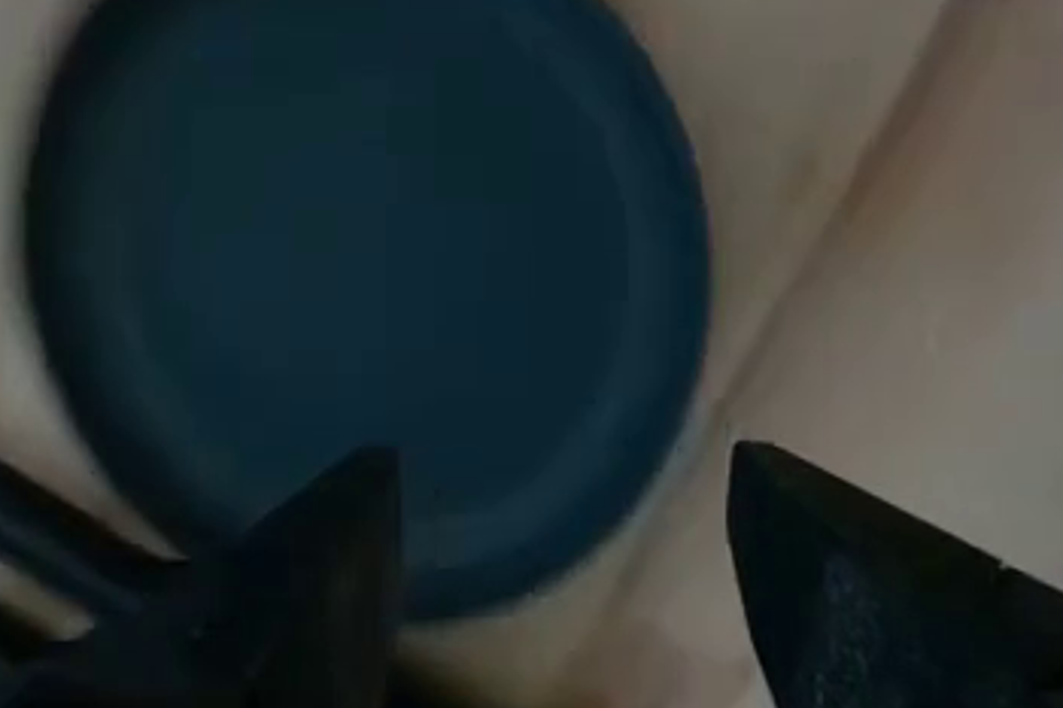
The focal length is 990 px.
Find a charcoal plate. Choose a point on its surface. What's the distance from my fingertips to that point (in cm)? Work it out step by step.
Where the fingertips would meet: pixel (581, 494), depth ≈ 11.0 cm
Charcoal plate: pixel (362, 223), depth ≈ 26.7 cm
Ahead = object depth - fingertip depth = 26.7 - 11.0 = 15.7 cm
Right of the fingertips ≈ -4.5 cm
Down from the fingertips ≈ -4.6 cm
Straight-line distance = √(ahead² + right² + down²) = √(15.7² + (-4.5)² + (-4.6)²) = 17.0 cm
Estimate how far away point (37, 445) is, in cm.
32.1
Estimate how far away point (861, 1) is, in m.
0.23
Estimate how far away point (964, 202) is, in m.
0.23
